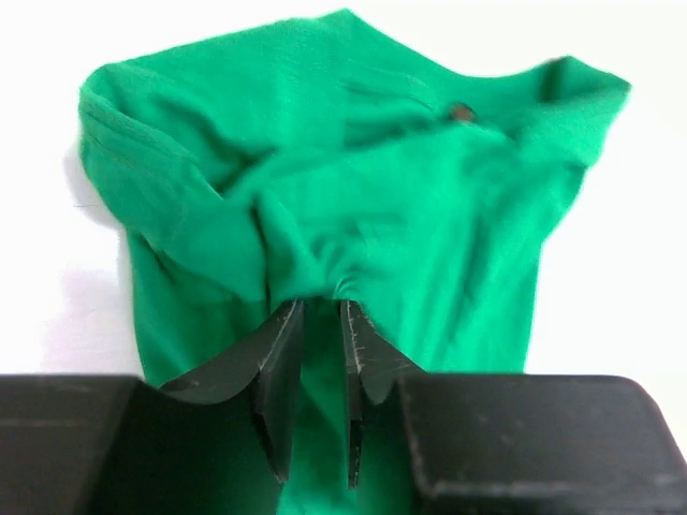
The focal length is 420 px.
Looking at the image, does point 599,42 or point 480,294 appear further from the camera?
point 599,42

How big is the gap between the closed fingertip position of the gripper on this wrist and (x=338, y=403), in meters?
0.036

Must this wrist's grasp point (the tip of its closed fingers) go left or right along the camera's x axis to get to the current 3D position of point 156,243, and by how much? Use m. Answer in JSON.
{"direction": "left", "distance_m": 0.049}

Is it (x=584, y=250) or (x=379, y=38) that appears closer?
(x=379, y=38)

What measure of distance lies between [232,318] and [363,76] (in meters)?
0.100

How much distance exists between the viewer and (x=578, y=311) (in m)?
0.298

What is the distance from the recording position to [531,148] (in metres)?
0.176

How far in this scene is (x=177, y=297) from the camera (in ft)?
0.441

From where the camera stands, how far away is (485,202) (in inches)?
6.77

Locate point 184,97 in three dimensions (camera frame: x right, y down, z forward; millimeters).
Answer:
(-45, -49, 125)

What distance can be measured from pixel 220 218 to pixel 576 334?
0.283 meters

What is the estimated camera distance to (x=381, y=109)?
0.158 metres

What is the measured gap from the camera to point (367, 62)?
158 mm

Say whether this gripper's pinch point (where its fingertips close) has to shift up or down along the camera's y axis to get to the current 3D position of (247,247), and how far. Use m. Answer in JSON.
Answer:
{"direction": "up", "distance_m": 0.021}

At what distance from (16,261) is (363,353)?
100mm

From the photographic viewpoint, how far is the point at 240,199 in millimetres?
129

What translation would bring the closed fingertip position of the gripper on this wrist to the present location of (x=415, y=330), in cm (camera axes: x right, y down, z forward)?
(3.7, 1.0, 1.4)

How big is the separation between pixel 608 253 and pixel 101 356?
0.326m

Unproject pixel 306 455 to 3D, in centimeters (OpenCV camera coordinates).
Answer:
(-1.1, 7.3, 15.8)

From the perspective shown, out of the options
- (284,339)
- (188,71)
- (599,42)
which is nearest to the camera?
(284,339)

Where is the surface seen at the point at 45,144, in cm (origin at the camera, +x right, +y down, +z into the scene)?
(-7.9, -3.2, 11.4)

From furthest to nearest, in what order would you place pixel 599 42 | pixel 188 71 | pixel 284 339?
1. pixel 599 42
2. pixel 188 71
3. pixel 284 339

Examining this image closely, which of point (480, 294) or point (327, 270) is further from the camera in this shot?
point (480, 294)

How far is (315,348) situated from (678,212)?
0.365m

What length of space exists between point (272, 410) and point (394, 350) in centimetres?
3.0

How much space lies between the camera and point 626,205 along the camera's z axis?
30.6 cm

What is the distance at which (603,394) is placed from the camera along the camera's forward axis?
3.3 centimetres
